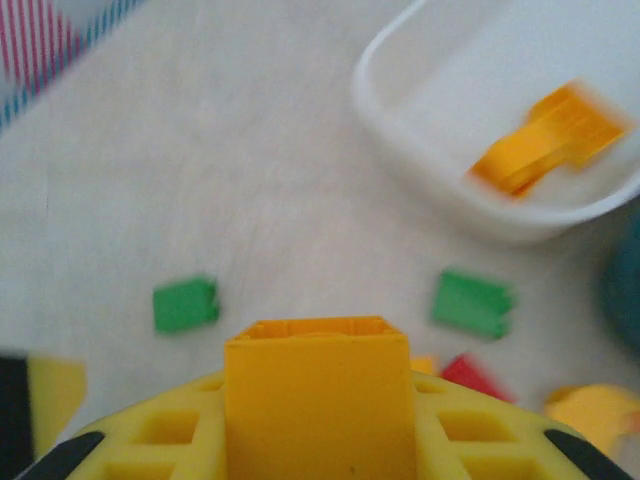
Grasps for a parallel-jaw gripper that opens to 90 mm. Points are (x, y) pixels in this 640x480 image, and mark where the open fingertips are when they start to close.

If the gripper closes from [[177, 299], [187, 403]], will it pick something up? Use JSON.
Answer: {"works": false, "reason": "finger_hits_object"}

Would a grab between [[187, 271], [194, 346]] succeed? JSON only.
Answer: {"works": true}

